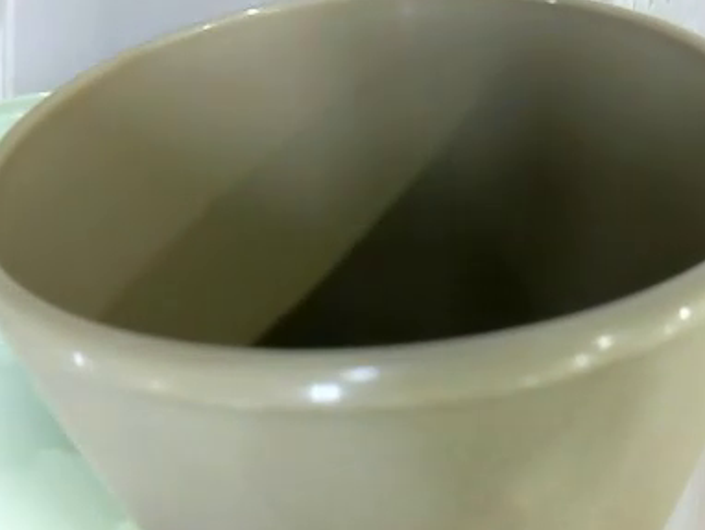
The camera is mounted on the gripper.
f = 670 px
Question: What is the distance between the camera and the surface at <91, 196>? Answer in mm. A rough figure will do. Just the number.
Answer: 90

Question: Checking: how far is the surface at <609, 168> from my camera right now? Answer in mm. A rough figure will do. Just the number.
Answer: 99

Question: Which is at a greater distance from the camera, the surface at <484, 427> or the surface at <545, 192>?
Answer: surface at <545, 192>

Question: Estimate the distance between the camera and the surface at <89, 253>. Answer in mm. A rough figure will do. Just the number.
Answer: 89

